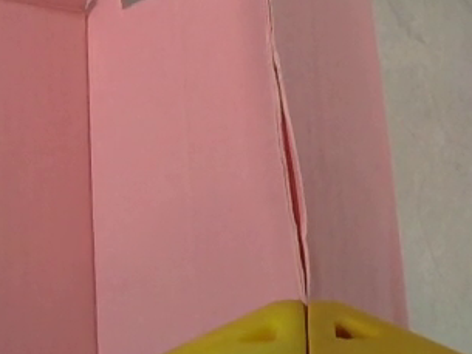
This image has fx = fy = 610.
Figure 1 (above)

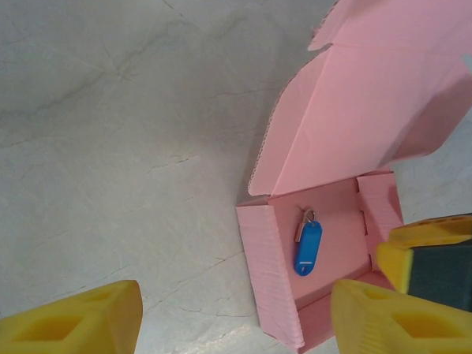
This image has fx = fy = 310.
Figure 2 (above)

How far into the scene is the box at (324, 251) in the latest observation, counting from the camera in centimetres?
28.8 centimeters
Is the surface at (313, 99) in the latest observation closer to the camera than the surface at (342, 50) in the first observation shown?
no
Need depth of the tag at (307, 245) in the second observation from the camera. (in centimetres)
26.1 centimeters
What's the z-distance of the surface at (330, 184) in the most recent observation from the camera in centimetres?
29.8 centimeters
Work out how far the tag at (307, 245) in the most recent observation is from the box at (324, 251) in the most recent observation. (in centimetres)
3.7 centimeters
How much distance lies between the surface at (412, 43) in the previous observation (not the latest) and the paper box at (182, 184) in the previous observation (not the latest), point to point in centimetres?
20.6 centimeters
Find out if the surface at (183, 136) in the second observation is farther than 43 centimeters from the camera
no
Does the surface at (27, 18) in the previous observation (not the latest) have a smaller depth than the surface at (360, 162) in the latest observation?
yes
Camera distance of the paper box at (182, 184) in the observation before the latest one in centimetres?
16.1 centimeters
